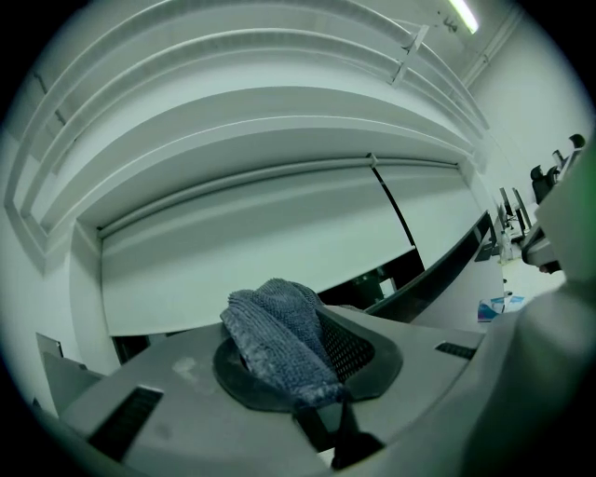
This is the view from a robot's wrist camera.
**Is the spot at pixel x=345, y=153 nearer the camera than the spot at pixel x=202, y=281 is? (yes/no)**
No

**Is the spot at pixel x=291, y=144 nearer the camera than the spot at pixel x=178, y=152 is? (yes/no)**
No

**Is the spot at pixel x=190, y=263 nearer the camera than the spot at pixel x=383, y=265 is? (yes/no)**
Yes

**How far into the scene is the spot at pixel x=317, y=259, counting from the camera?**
54.8 cm

